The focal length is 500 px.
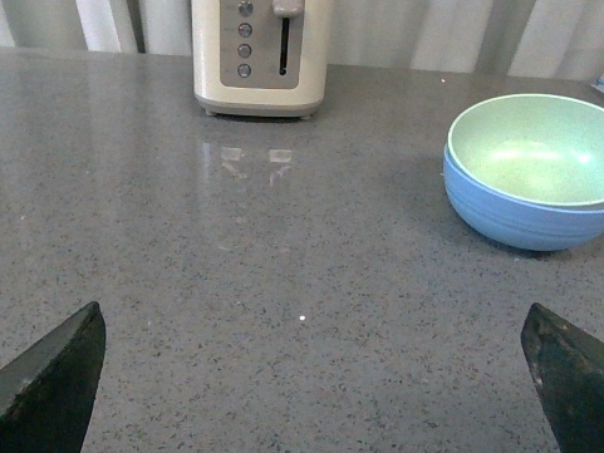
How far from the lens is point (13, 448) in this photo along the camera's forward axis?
0.219 feet

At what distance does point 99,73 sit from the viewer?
2.225 ft

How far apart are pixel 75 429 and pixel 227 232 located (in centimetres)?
30.3

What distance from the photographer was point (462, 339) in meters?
0.312

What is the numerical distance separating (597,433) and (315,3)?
1.581ft

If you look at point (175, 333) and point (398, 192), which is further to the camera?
point (398, 192)

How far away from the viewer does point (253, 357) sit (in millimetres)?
282

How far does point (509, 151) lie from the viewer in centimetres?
43.8

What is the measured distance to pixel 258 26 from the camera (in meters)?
0.501

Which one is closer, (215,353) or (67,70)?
(215,353)

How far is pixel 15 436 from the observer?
0.067m

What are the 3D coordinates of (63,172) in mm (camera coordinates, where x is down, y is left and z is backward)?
(-50, 220, -445)

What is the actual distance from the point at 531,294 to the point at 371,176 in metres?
0.183

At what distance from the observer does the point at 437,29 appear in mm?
743

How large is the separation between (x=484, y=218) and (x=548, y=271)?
61mm

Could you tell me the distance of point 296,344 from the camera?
0.294 meters

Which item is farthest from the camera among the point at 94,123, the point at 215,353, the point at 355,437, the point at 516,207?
the point at 94,123

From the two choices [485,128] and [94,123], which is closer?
[485,128]

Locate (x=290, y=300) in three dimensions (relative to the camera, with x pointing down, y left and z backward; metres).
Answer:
(0.048, 0.008, -0.327)

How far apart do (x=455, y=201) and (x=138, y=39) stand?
23.71 inches

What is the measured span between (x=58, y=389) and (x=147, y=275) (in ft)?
0.868

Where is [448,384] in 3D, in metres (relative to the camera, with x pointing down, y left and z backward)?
(0.086, -0.079, -0.280)

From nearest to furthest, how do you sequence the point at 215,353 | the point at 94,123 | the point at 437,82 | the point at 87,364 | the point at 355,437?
the point at 87,364
the point at 355,437
the point at 215,353
the point at 94,123
the point at 437,82
